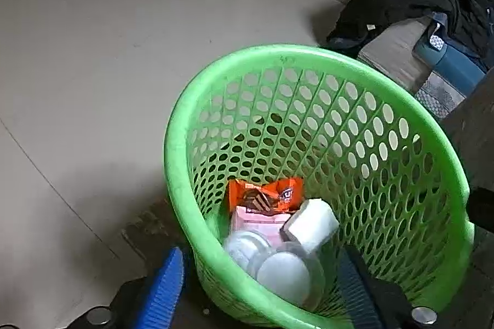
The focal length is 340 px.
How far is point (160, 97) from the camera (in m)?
1.092
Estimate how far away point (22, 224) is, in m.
0.737
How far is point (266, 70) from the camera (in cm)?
31.2
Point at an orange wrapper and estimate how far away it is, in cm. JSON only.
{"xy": [284, 195], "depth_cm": 43.8}
